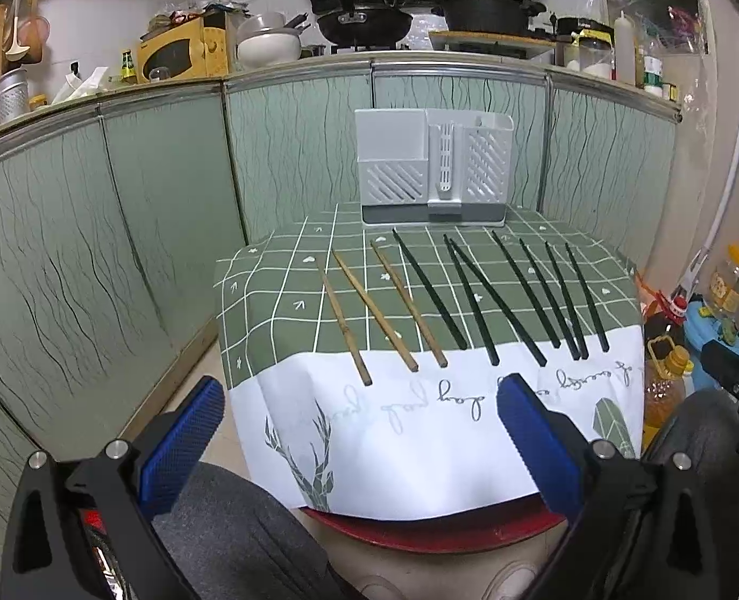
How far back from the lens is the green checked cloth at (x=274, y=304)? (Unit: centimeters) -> The depth is 35.3 centimeters.
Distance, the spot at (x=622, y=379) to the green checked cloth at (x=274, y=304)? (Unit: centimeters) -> I get 36.7 centimeters.
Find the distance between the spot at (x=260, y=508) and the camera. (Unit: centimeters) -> The camera is 18.4 centimeters from the spot at (x=260, y=508).
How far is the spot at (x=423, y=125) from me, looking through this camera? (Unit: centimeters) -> Estimated at 43.1 centimeters.
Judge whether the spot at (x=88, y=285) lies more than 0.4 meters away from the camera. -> Yes.
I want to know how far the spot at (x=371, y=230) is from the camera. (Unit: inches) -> Approximately 19.8 inches.
